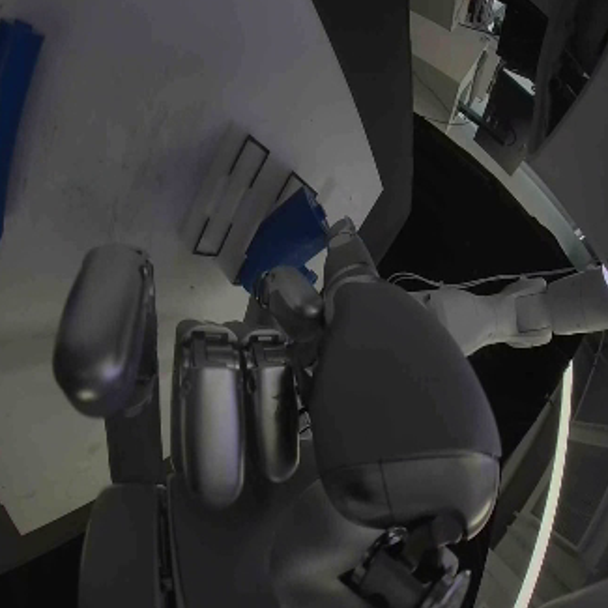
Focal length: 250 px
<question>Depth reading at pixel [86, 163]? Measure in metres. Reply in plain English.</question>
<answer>Maybe 0.064 m.</answer>
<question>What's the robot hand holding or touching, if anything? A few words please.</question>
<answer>a blue block-like object</answer>
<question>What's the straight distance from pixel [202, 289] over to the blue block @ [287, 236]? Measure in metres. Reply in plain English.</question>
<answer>Just about 0.067 m.</answer>
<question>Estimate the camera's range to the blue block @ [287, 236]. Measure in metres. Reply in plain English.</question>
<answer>It's roughly 0.137 m from the lens.</answer>
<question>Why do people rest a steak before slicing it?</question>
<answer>Resting helps the meat hold on to its juices, so less runs out when it's cut.</answer>
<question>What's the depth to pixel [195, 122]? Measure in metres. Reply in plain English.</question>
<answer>Depth: 0.090 m.</answer>
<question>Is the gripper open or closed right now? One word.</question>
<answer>Closed</answer>
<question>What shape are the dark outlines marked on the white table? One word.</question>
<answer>Rectangles</answer>
